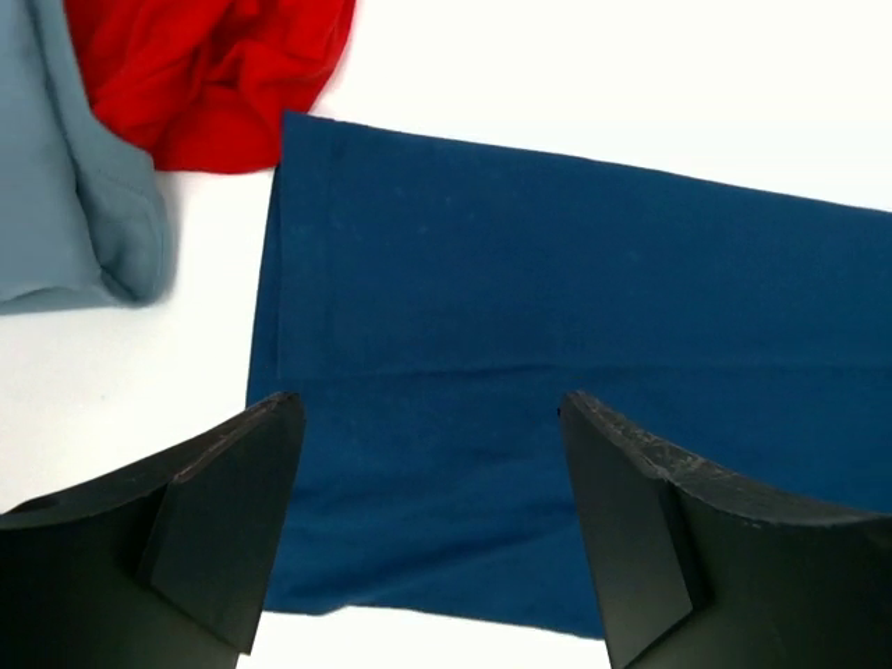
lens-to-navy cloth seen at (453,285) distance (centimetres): 30
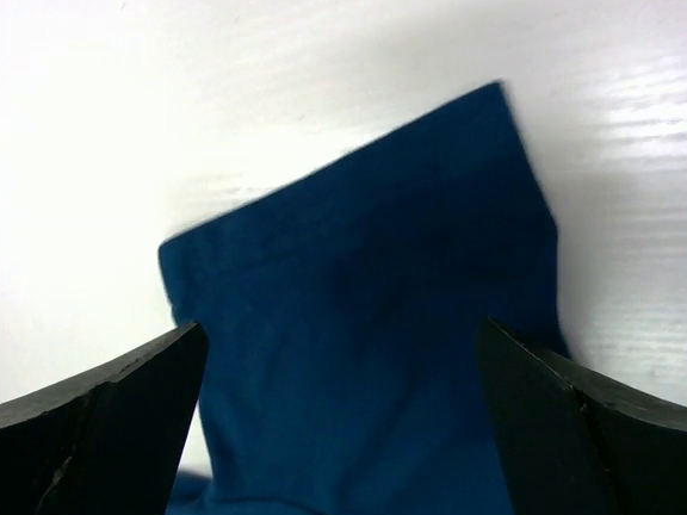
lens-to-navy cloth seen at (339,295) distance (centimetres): 19
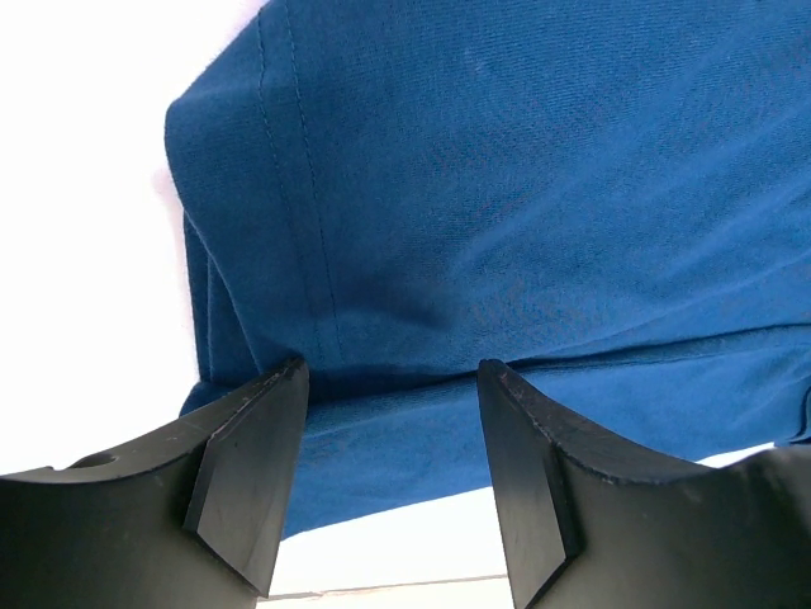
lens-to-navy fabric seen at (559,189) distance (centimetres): 14
